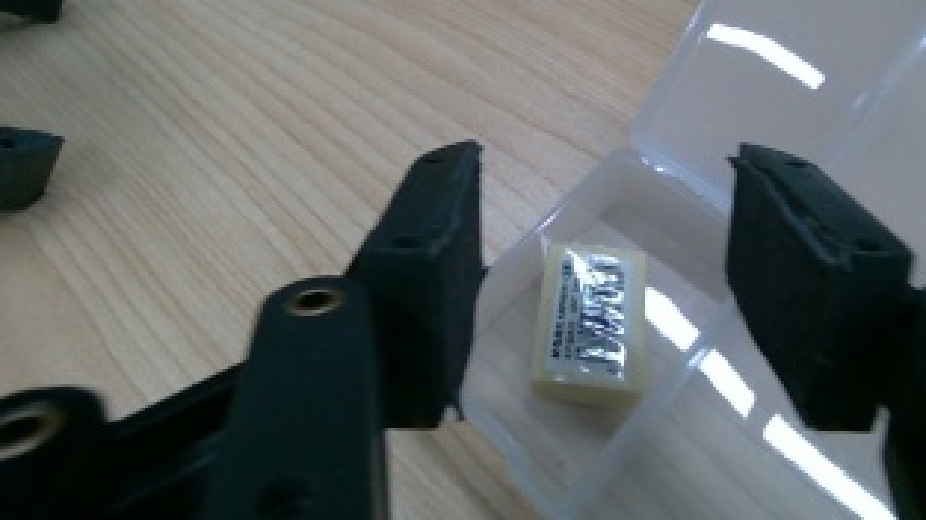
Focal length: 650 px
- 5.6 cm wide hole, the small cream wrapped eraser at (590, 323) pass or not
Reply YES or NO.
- YES
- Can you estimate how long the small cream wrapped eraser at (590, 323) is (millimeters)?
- My estimate is 36 mm.
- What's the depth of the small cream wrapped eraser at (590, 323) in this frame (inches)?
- 5.6 in, roughly.
